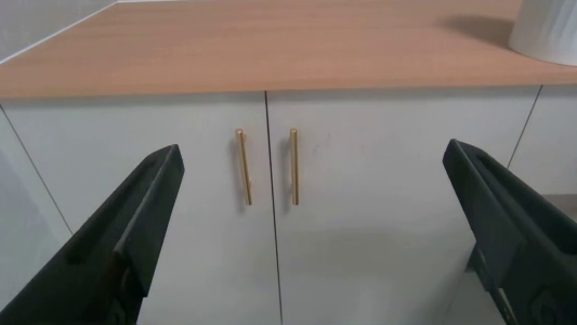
Of the surface at 316,220 and the surface at 96,21, the one in front from the camera's view is the surface at 316,220.
distance from the surface at 332,295 to the surface at 96,21 is roughly 84.3 centimetres
Of the surface at 543,125 and the surface at 332,295, the camera is closer to the surface at 543,125.
In this image, the depth of the surface at 189,313 is roughly 87.0 centimetres.
The distance from the camera to the surface at 131,72 comes out to 53.4 centimetres.
The camera is separated from the surface at 480,133 by 56.1 centimetres.
